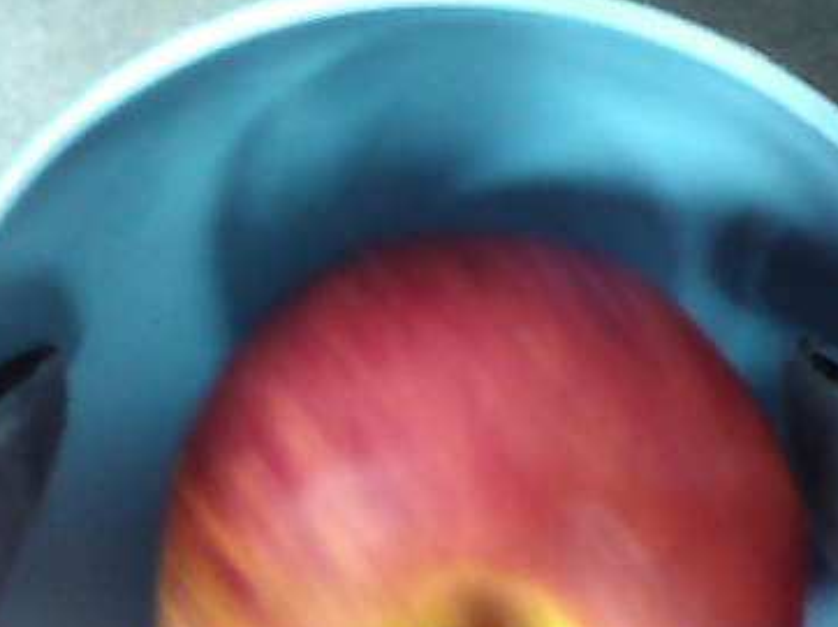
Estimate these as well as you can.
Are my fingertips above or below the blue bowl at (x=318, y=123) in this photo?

below

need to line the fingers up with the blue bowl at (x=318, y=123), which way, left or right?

left

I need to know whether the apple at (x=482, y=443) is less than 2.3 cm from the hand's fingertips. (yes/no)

no

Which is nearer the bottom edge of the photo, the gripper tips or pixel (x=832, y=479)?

pixel (x=832, y=479)

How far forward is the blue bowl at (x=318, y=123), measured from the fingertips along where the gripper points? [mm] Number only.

15

